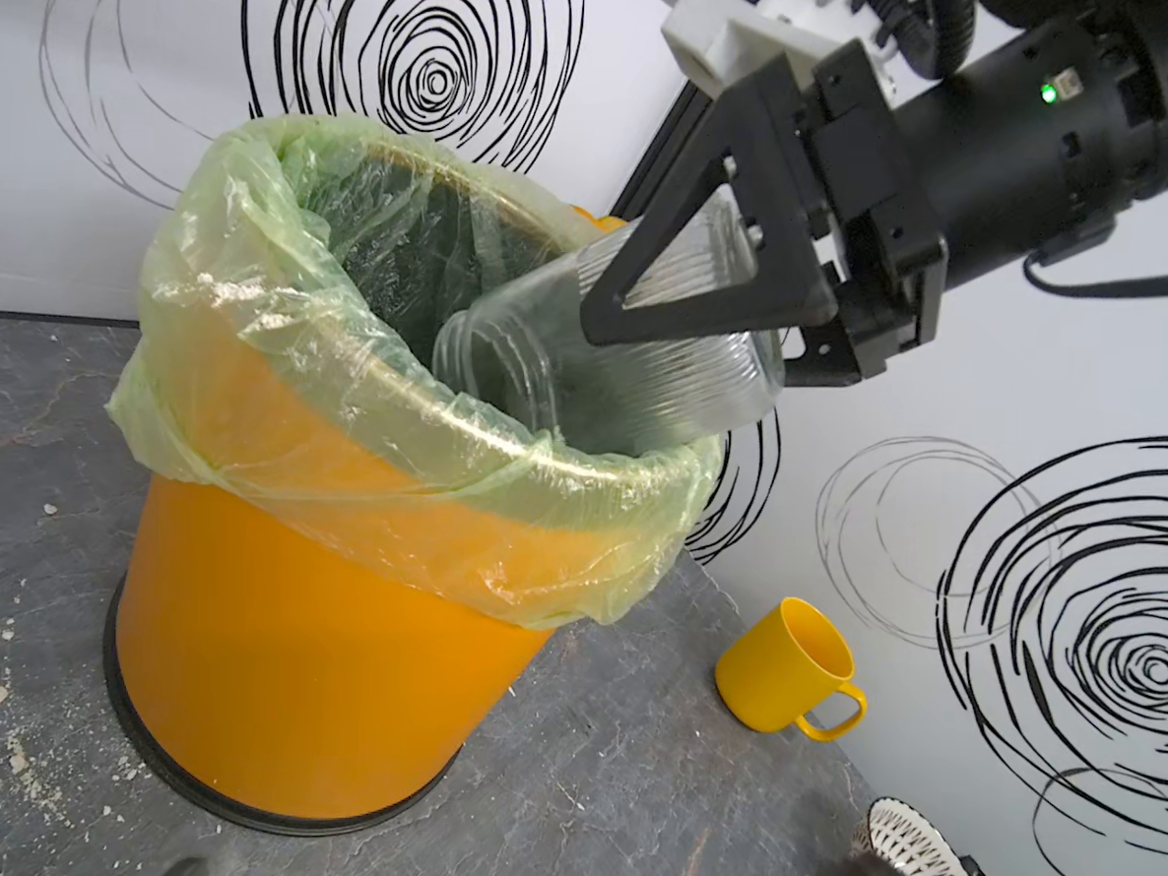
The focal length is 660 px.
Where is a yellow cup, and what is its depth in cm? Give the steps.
Position in the image: (784, 665)
Edges: (750, 727), (845, 641)
Span in the image = sqrt((845 - 750)^2 + (727 - 641)^2) = 128 px
Real span: about 11.1 cm
Depth = focal length * real span / span in the image = 660 * 11.1 / 128 = 57.2 cm
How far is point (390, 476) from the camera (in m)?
0.209
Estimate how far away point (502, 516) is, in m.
0.216
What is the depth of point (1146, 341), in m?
0.529
